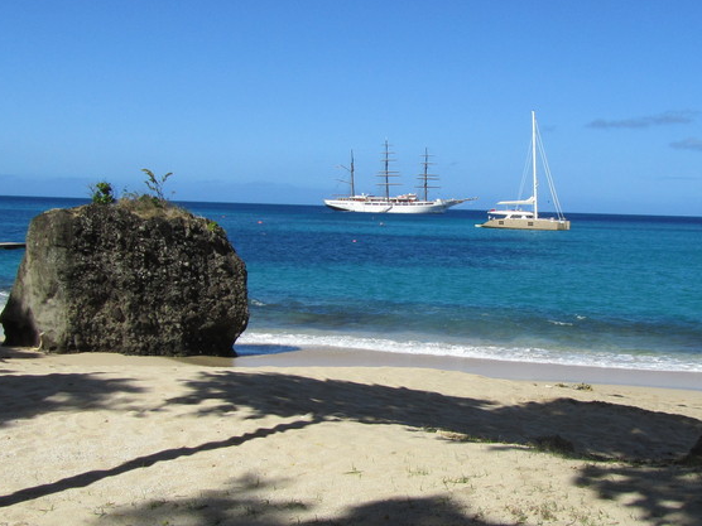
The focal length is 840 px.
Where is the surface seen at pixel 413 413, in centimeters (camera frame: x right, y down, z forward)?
(76, 183, 1006)

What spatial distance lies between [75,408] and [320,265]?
106 ft

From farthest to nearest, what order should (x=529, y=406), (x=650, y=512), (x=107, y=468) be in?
(x=529, y=406), (x=107, y=468), (x=650, y=512)

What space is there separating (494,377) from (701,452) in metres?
6.94

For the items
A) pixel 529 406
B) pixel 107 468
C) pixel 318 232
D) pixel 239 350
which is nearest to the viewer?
pixel 107 468

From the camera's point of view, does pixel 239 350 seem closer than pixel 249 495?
No

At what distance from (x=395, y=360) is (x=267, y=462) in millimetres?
10225

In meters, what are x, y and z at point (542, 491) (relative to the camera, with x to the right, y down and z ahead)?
(1.36, 1.63, 5.78)

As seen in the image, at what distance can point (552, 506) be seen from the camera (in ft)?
17.9

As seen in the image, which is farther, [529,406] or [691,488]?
[529,406]

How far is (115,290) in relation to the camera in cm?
1386

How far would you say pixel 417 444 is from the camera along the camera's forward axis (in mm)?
7149

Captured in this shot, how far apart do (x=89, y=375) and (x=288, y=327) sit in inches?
455

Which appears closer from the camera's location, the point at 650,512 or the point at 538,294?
the point at 650,512

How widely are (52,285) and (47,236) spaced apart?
0.81 metres

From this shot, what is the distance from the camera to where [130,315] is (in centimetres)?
1395

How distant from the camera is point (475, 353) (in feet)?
57.8

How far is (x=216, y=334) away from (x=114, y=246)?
2.35m

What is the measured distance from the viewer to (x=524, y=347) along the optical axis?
1864 centimetres

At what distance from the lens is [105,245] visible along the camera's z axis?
45.1ft

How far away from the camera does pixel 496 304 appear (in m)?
26.1

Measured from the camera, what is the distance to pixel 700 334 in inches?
812

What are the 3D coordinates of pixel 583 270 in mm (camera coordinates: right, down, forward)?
(11763, 393, 41259)
